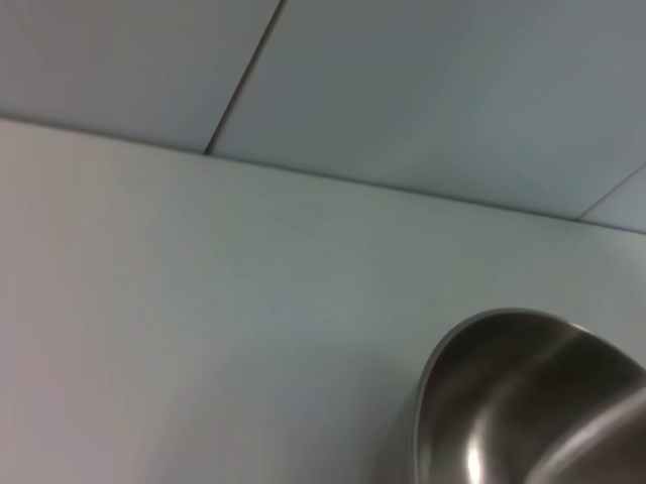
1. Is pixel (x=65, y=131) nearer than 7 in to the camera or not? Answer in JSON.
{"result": false}
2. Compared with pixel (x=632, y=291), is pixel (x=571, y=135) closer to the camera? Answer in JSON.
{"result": true}
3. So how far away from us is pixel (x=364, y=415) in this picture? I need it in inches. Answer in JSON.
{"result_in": 13.7}
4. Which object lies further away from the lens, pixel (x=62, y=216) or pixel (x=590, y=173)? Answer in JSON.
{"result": "pixel (x=590, y=173)"}
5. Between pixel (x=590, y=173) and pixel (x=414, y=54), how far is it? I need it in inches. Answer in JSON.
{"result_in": 9.9}
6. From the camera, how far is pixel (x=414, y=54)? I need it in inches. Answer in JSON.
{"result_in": 15.3}
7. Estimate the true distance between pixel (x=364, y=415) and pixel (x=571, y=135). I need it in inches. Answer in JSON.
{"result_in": 11.7}
